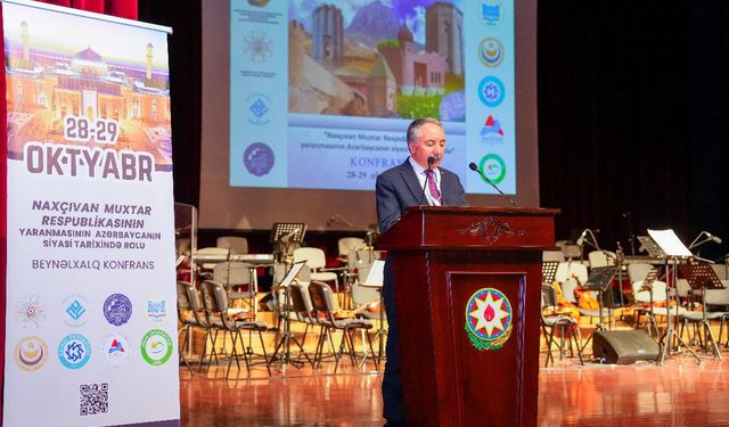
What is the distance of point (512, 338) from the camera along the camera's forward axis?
3.77 m

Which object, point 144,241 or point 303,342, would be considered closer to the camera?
point 144,241

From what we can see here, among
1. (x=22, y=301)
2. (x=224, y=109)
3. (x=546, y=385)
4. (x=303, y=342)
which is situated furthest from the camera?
(x=224, y=109)

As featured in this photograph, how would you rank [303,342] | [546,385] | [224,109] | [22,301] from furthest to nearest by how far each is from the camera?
1. [224,109]
2. [303,342]
3. [546,385]
4. [22,301]

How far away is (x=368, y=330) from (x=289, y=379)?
2.75m

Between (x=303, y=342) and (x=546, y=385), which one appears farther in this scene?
(x=303, y=342)

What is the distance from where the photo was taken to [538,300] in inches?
151

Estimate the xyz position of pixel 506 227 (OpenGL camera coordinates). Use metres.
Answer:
(0.57, -0.05, -3.74)

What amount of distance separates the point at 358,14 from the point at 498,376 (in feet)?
31.9

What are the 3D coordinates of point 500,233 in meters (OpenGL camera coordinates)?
(0.55, -0.08, -3.74)

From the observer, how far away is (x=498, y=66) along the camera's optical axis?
1313 cm

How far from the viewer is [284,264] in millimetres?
10656

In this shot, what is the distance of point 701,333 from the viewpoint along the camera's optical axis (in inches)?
461

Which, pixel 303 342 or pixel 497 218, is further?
pixel 303 342

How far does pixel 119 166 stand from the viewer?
12.8 feet

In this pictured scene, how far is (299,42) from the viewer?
40.8 feet

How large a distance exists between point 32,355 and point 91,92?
109cm

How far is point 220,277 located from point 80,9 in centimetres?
673

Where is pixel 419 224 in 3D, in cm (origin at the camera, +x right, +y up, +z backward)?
(22, -4, -363)

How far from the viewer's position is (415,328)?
380 centimetres

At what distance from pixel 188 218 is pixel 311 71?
13.8 ft

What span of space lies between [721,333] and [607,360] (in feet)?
7.71

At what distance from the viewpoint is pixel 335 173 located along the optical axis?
41.3ft
